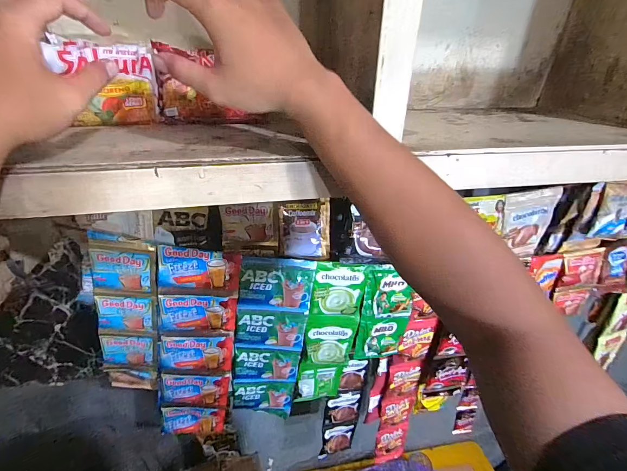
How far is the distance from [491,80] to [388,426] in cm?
76.5

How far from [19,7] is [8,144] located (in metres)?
0.095

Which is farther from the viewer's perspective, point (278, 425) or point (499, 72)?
point (278, 425)

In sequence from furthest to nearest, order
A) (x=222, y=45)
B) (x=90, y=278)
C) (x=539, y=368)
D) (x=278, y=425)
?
(x=278, y=425)
(x=90, y=278)
(x=222, y=45)
(x=539, y=368)

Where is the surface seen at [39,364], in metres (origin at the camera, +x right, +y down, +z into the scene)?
(-0.595, 0.280, 0.706)

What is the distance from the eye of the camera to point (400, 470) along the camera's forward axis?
1043mm

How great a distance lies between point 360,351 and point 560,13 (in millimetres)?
650

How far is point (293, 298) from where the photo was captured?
530 mm

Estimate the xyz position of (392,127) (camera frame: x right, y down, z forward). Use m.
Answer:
(0.072, -0.097, 0.293)

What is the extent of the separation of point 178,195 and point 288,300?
28.9cm

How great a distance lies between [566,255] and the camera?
617mm

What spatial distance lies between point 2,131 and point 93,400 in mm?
805

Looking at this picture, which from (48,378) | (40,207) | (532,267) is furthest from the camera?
(48,378)

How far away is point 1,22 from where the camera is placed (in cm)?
22.0

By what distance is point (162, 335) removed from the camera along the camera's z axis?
0.527m

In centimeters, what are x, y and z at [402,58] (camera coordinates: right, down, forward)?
(7.4, -14.6, 26.8)

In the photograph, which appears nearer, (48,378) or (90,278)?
(90,278)

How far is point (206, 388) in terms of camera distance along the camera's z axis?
1.940 feet

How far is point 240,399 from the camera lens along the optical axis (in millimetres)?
622

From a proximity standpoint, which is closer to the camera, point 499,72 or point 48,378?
point 499,72

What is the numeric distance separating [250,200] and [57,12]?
0.202 metres

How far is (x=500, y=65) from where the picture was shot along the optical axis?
1.763ft

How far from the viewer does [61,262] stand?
610mm
